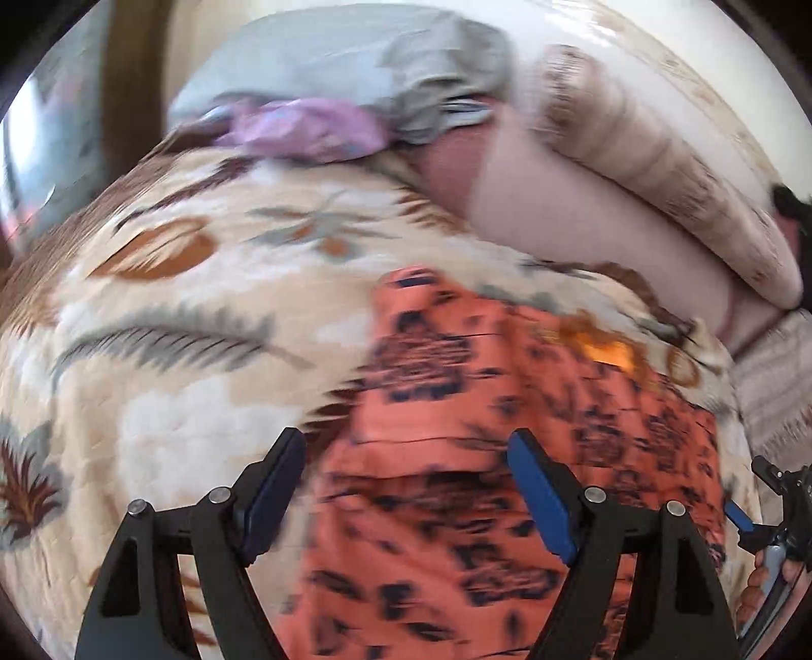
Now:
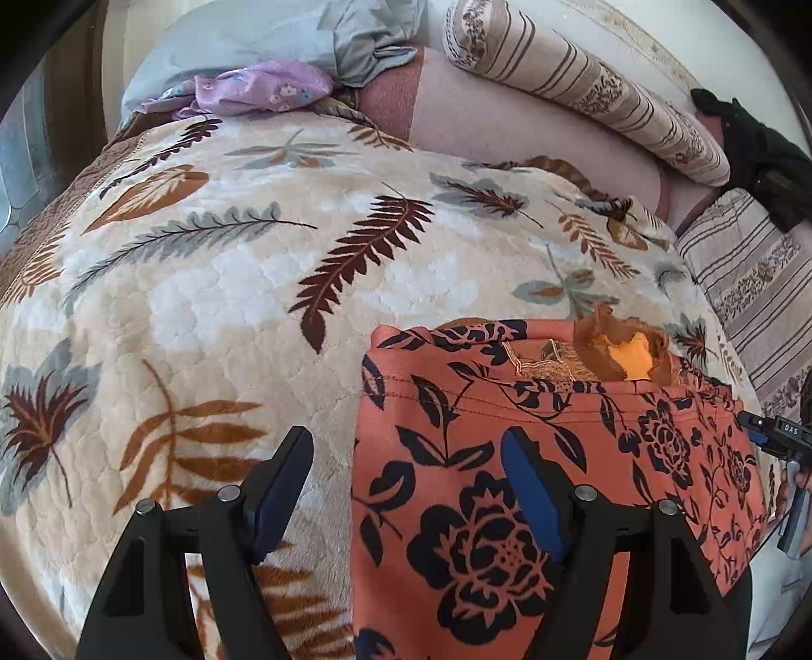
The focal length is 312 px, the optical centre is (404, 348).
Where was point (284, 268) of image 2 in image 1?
[255, 429]
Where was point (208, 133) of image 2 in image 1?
[240, 174]
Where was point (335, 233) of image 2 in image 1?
[325, 383]
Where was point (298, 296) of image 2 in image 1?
hidden
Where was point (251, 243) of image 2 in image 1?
[231, 375]
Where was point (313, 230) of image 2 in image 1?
[302, 373]
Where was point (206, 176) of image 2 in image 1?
[216, 243]
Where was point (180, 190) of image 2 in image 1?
[185, 257]
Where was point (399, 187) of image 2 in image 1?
hidden
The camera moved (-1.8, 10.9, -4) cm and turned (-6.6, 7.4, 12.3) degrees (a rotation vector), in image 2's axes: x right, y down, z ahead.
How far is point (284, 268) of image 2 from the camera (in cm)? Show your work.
Match in image 1: (255, 429)
Lens distortion: too large to triangulate
Depth ≈ 20.9 cm
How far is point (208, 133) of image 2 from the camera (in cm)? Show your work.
Match in image 1: (240, 174)
Lens distortion: too large to triangulate
Depth ≈ 32.2 cm
